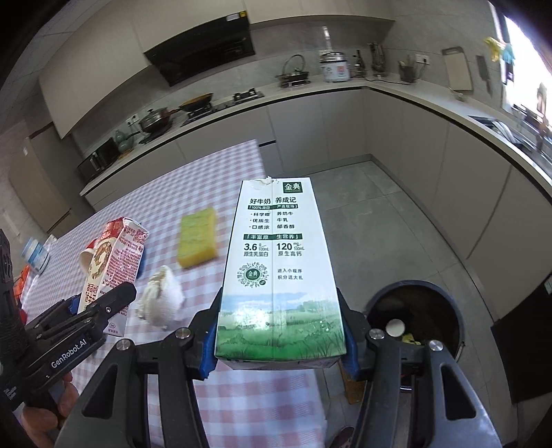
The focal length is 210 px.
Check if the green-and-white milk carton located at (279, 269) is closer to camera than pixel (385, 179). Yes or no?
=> Yes
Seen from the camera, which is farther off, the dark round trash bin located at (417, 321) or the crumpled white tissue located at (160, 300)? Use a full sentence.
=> From the camera's viewpoint, the farther of the dark round trash bin located at (417, 321) and the crumpled white tissue located at (160, 300) is the dark round trash bin.
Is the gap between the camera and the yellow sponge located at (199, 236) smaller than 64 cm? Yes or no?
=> Yes
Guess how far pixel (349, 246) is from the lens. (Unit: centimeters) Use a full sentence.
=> From where the picture was taken, pixel (349, 246) is about 130.2 cm away.
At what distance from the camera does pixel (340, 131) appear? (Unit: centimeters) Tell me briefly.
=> Looking through the camera, pixel (340, 131) is about 162.8 cm away.
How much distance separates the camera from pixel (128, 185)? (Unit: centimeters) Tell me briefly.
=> Pixel (128, 185) appears at a camera distance of 161.9 cm.
